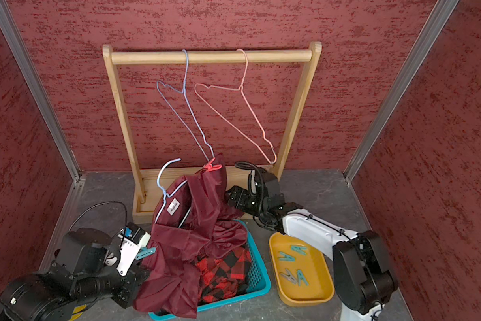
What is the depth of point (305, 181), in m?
1.215
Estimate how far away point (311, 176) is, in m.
1.231
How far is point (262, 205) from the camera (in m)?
0.768
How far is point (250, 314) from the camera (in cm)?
86.4
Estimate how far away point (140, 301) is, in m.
0.658
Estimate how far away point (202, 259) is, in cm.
85.8
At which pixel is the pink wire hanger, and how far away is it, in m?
(272, 147), 0.777 m
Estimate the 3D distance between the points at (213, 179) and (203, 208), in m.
0.093
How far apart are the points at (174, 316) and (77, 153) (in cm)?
79.9
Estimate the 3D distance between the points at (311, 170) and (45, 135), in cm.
108.0
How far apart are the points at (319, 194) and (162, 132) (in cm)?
67.8
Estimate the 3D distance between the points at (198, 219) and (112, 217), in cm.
55.3
